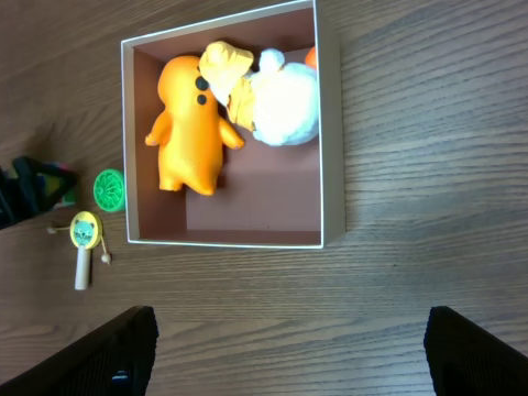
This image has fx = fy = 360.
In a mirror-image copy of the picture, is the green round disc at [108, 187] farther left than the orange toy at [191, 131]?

No

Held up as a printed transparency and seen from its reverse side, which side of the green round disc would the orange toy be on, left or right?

Left

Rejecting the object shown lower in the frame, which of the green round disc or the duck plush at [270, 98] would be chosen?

The duck plush

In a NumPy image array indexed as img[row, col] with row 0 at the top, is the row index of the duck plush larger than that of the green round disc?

No

